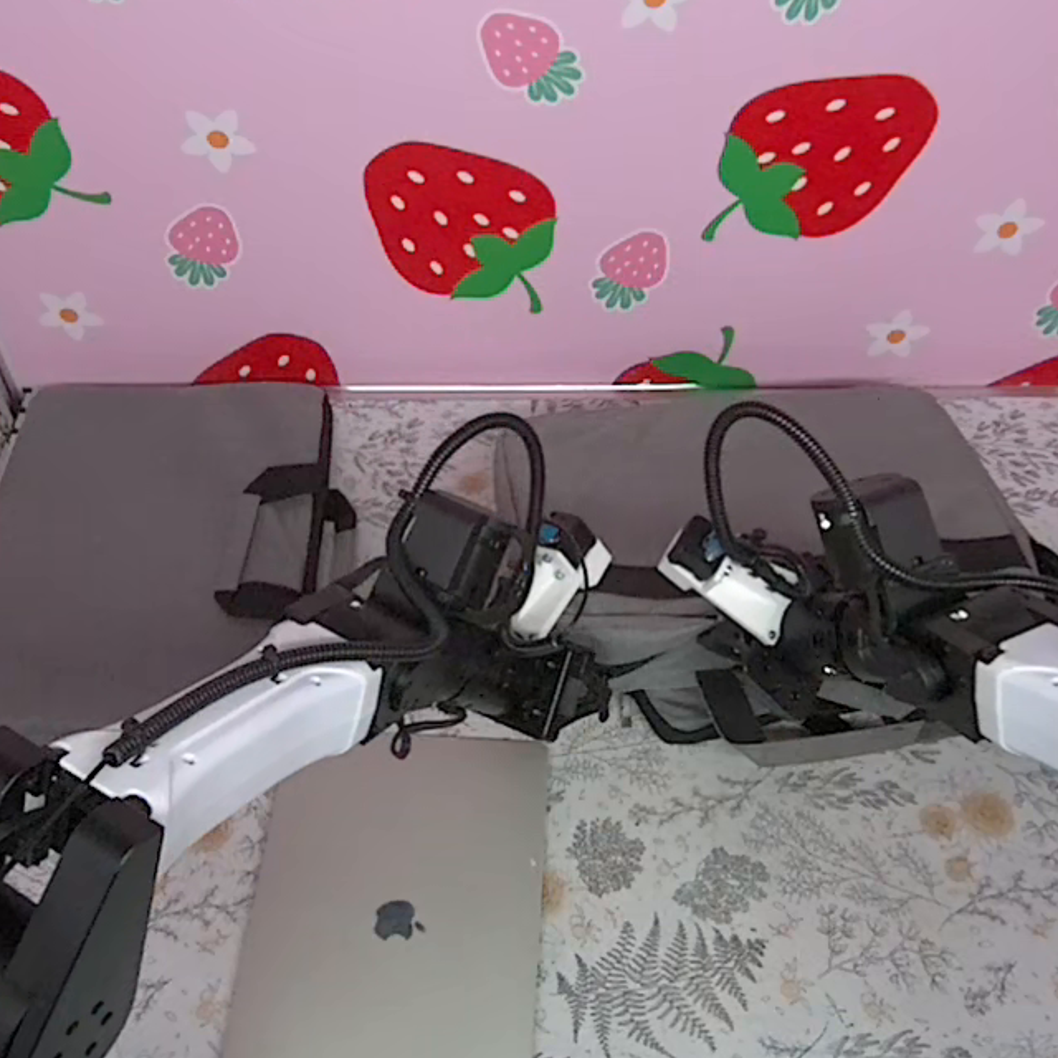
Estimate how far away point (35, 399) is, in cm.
125.6
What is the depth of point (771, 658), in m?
0.799
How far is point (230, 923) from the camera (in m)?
0.900
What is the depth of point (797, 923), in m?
0.895
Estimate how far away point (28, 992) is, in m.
0.461
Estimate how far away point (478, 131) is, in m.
1.044
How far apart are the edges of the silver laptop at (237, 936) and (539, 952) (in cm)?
22.4
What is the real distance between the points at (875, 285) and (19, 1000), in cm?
98.4
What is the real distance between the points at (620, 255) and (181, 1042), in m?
0.766
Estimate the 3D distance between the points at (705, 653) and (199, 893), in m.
0.423
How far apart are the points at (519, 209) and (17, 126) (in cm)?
44.3
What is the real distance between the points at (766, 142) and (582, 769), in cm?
56.2
